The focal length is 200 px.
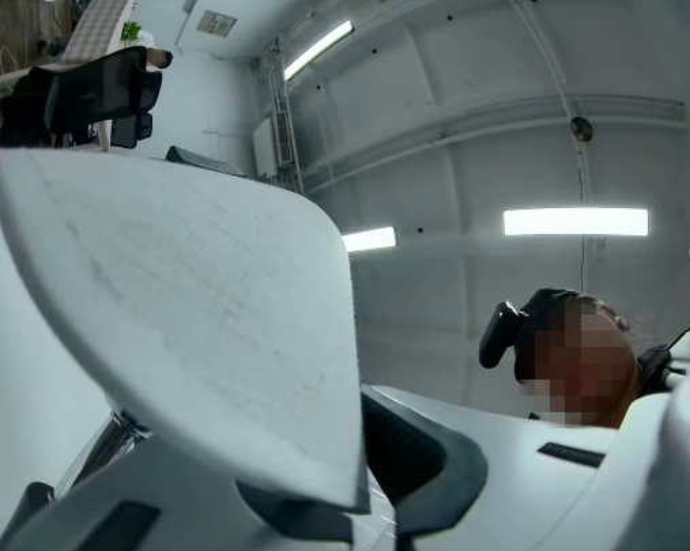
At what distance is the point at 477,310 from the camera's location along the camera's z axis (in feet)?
7.923

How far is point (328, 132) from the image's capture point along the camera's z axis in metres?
2.819

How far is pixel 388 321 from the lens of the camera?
3349 mm

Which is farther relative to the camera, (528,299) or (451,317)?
(451,317)

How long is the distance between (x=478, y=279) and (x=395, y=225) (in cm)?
133.2

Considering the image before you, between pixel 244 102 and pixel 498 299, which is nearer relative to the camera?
pixel 498 299

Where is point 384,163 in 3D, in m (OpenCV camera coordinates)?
(0.535, -1.545, 2.612)

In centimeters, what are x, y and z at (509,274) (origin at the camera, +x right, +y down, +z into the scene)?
(196.8, -2.9, 205.8)

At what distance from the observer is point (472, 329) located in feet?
8.208

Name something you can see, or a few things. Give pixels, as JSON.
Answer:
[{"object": "shade", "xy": [185, 328]}]

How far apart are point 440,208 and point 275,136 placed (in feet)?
8.639

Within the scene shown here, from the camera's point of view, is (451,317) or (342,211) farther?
(342,211)

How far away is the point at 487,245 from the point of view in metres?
2.133

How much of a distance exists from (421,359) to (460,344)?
2.411ft

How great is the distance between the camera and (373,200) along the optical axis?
113.58 inches

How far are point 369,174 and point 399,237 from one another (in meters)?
1.006

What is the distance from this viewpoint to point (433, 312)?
2815 mm

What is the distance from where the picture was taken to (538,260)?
1812 mm
